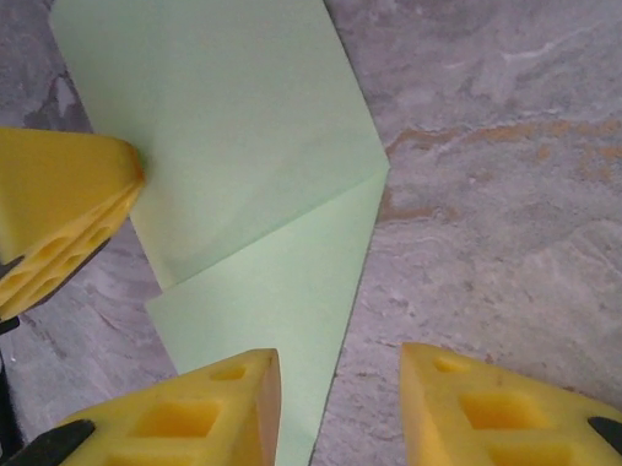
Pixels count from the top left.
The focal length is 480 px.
Which way should I jog the tool to line it up with the paper at (195, 34), left or right?
Left.

With 12 cm more along my pointing direction, would I still be short of the paper at (195, 34)? (yes/no)
No.

in my own camera frame should I move up or down so I'm pointing straight at the paper at (195, 34)
Up.

